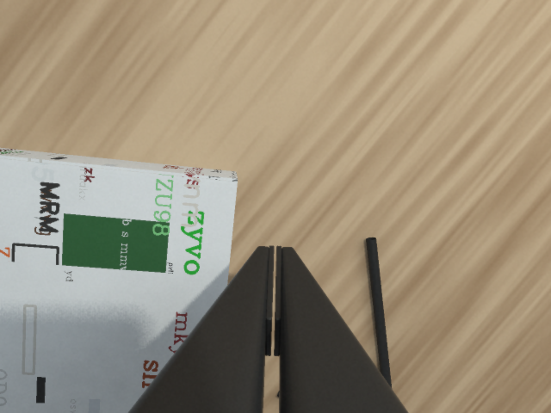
In the comparison between the spot at (43, 296) and the spot at (353, 147), the closer to the camera is the spot at (43, 296).
Straight-line distance, the spot at (546, 230) to the spot at (43, 296): 8.8 in.
The spot at (546, 230) is at a depth of 8.7 in.
The spot at (521, 61) and the spot at (152, 186) are 6.7 in apart.
